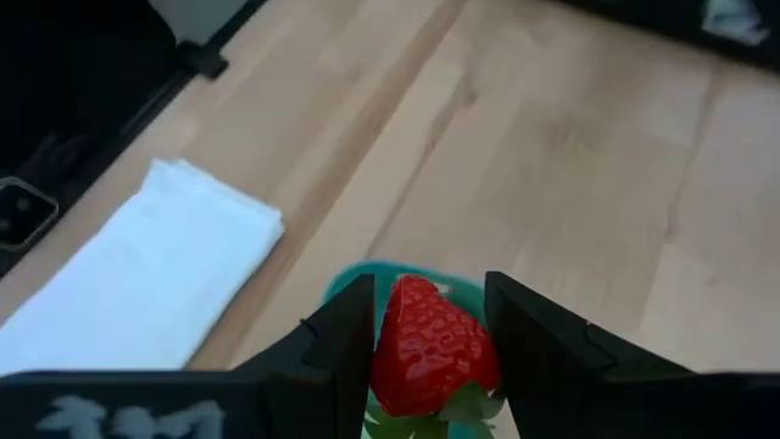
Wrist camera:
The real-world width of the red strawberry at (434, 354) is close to 1.0 inches.
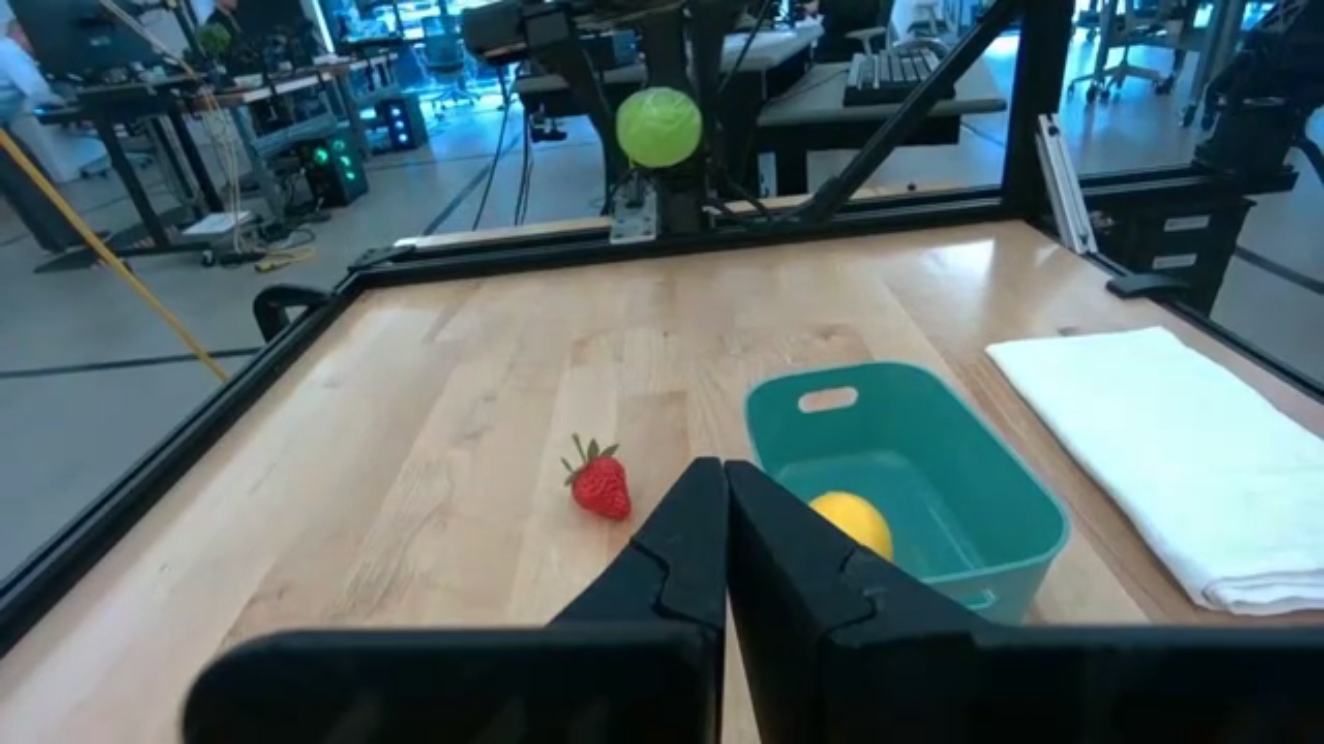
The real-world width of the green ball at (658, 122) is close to 1.8 inches.
